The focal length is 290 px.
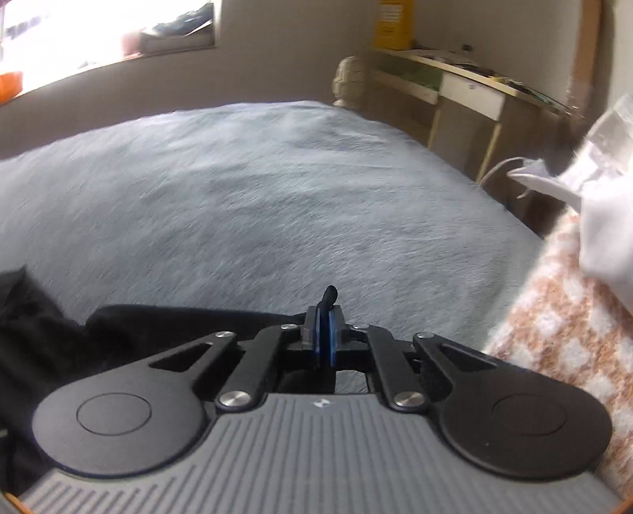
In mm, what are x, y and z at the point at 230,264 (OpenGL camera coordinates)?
(-72, -16, -239)

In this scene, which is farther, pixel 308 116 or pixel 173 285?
pixel 308 116

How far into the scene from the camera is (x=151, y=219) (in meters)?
0.274

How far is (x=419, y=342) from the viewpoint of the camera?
8.2 centimetres

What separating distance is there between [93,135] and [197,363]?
2.201ft

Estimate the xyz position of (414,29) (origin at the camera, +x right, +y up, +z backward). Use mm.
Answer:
(513, 1155, -1233)

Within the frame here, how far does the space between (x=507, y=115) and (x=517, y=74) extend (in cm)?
55.0

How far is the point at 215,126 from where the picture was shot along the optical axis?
1.633ft

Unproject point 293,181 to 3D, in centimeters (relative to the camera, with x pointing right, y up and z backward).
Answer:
(-3.1, 7.8, -35.7)

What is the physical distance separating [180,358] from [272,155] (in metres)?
0.374

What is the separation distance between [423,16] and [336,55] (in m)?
0.576

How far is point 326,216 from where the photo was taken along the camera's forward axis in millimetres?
305

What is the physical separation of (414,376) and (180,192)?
32.5cm

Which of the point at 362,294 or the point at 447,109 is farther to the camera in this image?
the point at 447,109

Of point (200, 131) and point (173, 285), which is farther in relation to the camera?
point (200, 131)

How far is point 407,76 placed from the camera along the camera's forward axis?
1182 millimetres

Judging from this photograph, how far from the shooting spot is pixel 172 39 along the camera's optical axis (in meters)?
1.008

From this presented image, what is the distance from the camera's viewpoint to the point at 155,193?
31.1 centimetres

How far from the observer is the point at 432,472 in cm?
3.7

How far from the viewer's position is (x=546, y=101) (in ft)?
2.751

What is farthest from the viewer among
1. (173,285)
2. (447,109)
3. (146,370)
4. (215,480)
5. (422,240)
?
(447,109)

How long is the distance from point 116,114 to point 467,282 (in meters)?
1.427

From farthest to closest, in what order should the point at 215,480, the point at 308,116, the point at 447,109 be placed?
the point at 447,109, the point at 308,116, the point at 215,480
